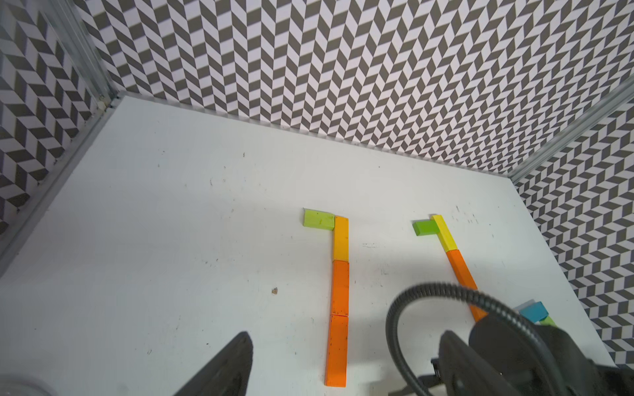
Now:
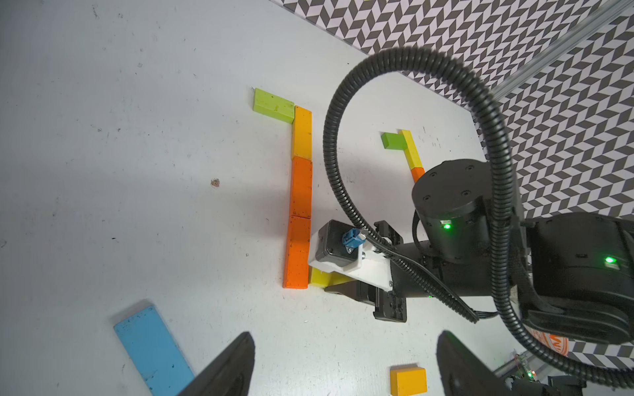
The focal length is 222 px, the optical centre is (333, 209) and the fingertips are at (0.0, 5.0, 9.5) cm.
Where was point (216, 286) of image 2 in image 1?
[271, 384]
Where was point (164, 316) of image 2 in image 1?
out of view
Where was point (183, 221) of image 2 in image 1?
[251, 326]
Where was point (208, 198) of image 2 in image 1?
[269, 304]
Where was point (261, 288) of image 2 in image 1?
[306, 385]
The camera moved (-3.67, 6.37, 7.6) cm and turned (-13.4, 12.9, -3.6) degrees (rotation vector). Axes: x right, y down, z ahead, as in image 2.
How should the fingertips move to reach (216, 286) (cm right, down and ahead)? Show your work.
Same point in image 1: (271, 384)
Lens distortion: small, but non-square pixels can throw off triangulation
Depth ≈ 24.5 cm
Right of the camera ≈ -13.1 cm
Down from the camera ≈ 8.0 cm
Offset = (right, down, depth) − fingertips = (-13.1, 8.0, 24.5) − (0.0, 5.0, 9.5) = (-13.1, 3.0, 15.0) cm
Would the fingertips close on that exact spot? no
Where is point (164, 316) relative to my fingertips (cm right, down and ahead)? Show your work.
Same point in image 1: out of view, so can't triangulate
Depth ≈ 21.6 cm
Right of the camera ≈ -16.6 cm
Down from the camera ≈ 9.8 cm
Offset = (right, down, depth) − fingertips = (-16.6, 9.8, 21.6) − (0.0, 5.0, 9.5) = (-16.6, 4.8, 12.1) cm
Would the fingertips close on that exact spot? no
